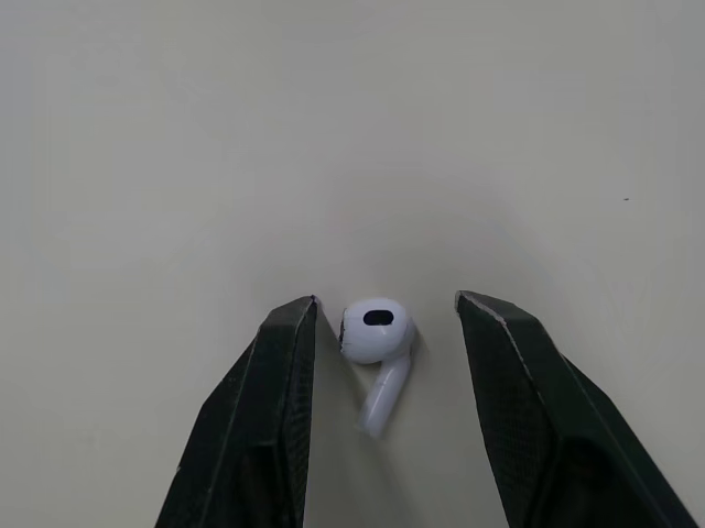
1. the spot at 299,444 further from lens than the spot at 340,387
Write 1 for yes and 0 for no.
0
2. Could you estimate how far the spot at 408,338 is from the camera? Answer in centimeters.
about 9.7 centimetres
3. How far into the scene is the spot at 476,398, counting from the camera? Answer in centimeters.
about 8.4 centimetres
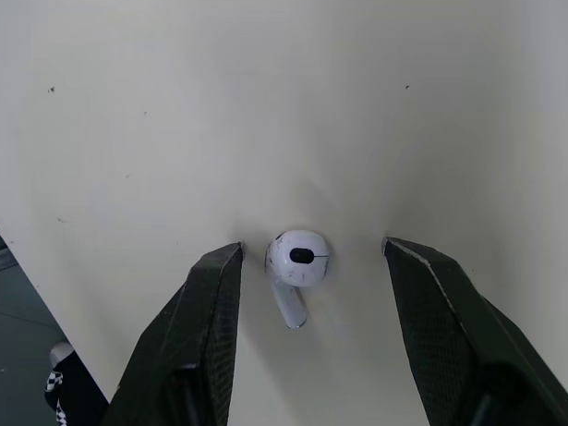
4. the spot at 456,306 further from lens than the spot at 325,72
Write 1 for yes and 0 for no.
0
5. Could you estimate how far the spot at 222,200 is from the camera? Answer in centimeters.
about 10.3 centimetres
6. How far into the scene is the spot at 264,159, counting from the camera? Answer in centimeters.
about 9.9 centimetres
